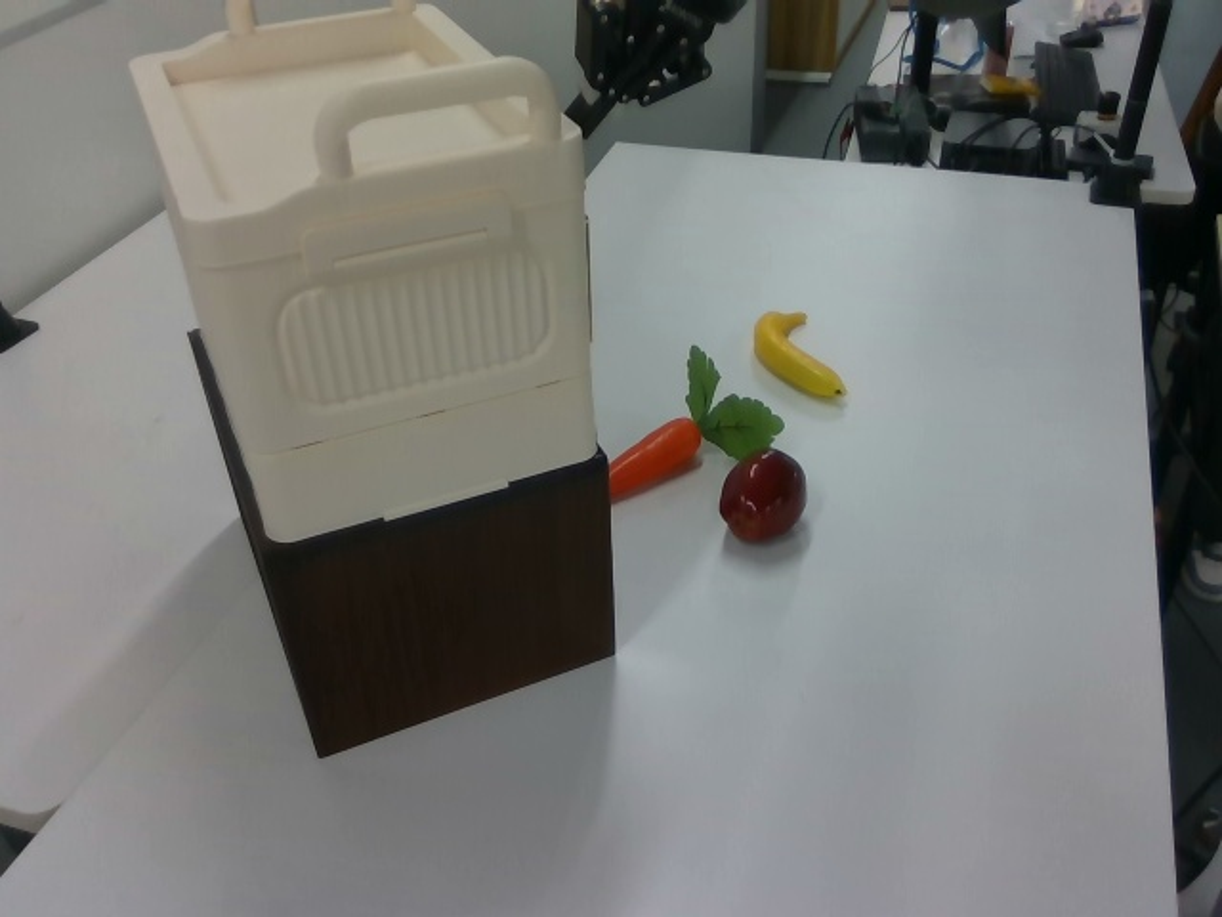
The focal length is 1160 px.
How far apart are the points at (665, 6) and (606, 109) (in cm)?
8.9
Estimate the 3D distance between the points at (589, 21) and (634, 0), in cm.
3.3
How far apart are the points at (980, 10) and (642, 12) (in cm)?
22.3
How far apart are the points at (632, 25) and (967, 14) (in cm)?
22.3
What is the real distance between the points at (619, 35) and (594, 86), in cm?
4.3
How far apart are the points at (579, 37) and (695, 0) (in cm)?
8.8
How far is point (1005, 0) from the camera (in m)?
0.687
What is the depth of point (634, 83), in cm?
83.9
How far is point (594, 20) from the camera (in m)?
0.775
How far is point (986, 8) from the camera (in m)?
0.690
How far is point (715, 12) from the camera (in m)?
0.778
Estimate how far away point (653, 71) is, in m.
0.830
